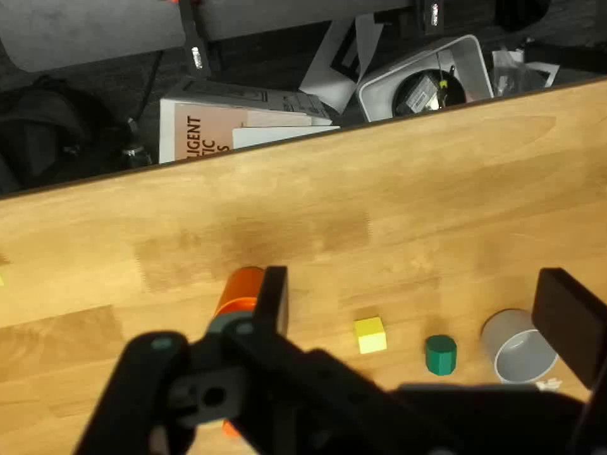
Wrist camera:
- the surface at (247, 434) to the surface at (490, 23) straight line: 1.309 m
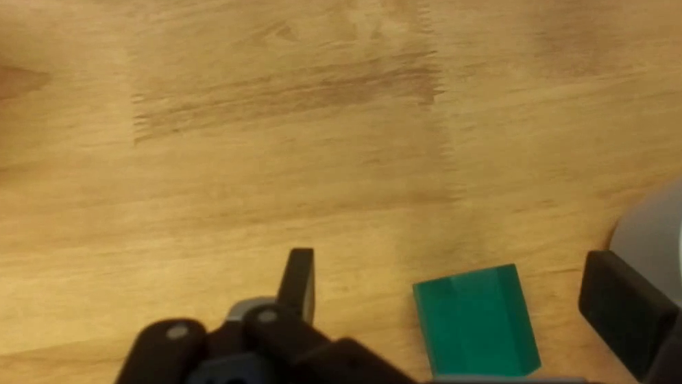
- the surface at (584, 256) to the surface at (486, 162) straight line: 0.057 m
